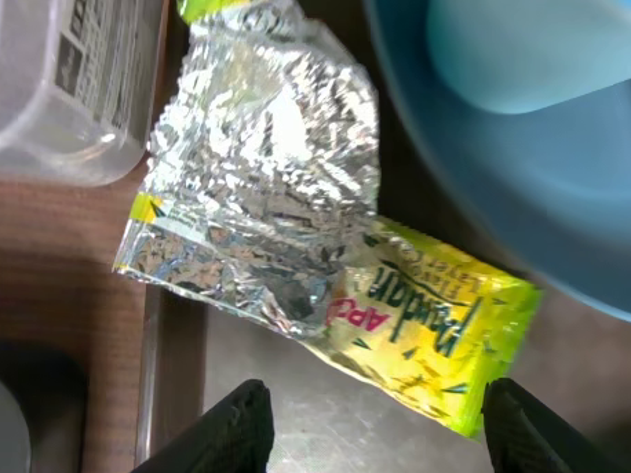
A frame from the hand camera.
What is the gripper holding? Nothing.
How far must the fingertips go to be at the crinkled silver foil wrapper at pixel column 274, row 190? about 5.8 cm
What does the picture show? A crinkled silver and yellow wrapper lies on a brown and grey surface, with a blue dish, a clear plastic container and two dark gripper fingers around it.
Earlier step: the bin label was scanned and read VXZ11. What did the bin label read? VXZ11
